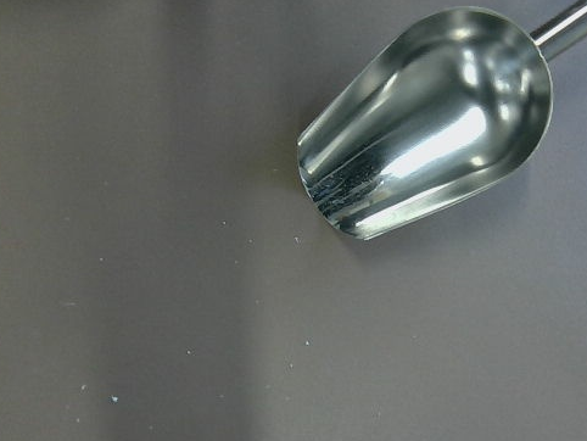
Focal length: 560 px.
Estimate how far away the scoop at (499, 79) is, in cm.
30.1
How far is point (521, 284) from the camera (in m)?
0.35
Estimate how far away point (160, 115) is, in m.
0.33
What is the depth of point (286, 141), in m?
0.34
